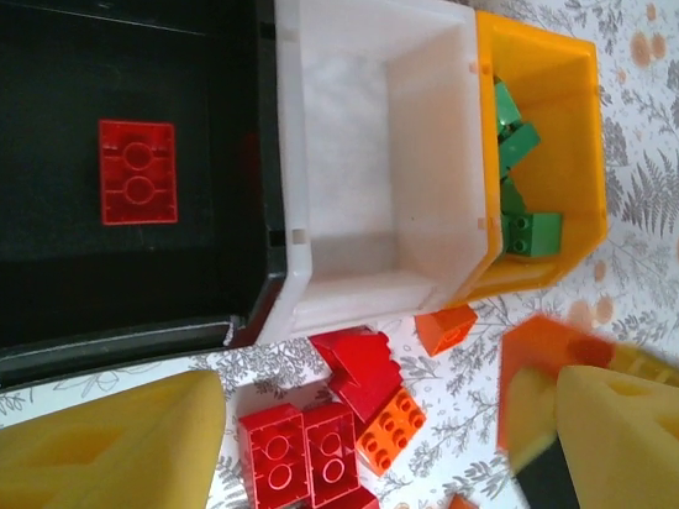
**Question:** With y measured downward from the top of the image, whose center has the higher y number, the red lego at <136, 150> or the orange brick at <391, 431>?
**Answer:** the orange brick

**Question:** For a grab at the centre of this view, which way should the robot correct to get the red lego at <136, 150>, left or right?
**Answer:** left

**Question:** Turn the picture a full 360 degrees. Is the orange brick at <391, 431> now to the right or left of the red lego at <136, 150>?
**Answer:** right

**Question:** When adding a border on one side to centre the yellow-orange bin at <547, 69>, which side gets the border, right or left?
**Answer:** right

